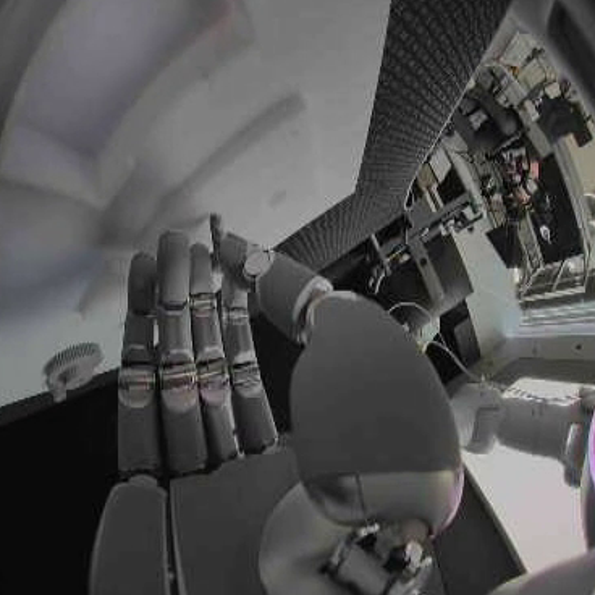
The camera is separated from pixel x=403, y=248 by 49 in.
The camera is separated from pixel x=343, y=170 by 7 in.
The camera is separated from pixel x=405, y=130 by 7 in.
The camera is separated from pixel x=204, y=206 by 5 in.
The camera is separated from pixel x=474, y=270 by 103 in.
